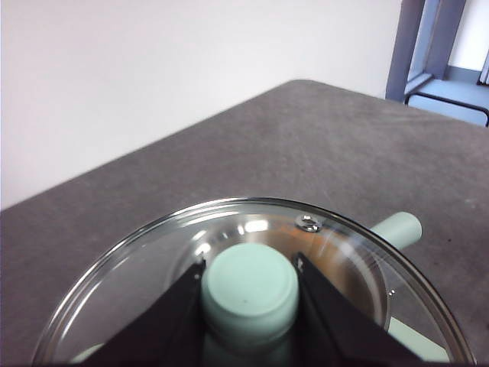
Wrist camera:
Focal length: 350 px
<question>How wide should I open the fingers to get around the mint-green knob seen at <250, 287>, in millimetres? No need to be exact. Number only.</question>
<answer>27</answer>
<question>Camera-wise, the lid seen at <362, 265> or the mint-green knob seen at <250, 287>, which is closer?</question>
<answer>mint-green knob</answer>
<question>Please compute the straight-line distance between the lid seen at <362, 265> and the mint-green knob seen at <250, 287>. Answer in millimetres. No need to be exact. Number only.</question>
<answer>81</answer>
